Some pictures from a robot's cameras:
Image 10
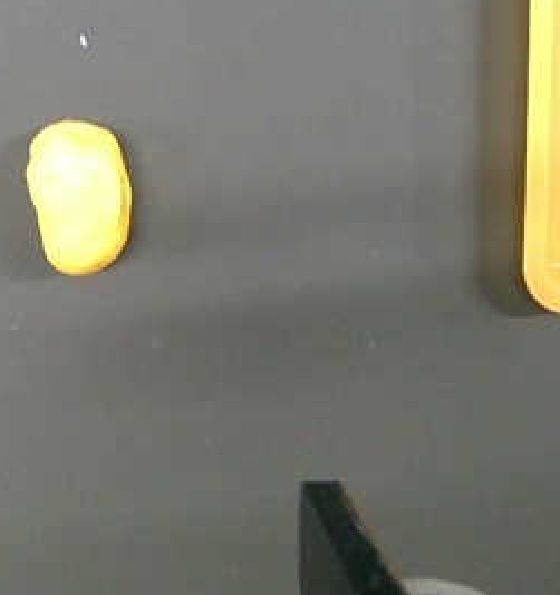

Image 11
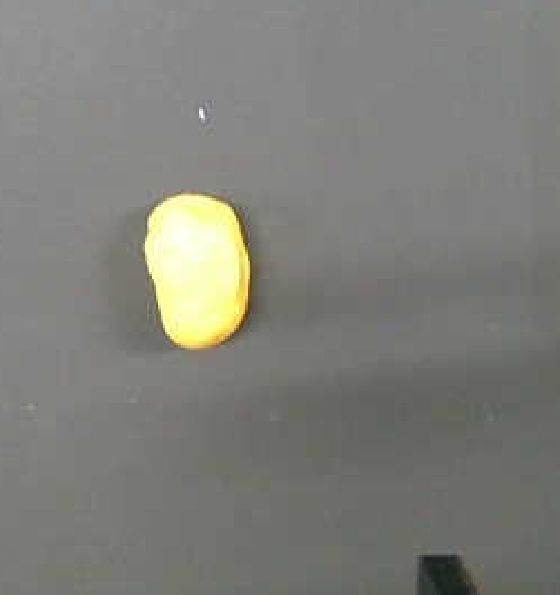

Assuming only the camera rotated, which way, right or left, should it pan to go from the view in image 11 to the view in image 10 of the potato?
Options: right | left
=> right
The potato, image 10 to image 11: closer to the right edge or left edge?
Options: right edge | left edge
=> right edge
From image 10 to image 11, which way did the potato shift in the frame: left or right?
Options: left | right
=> right
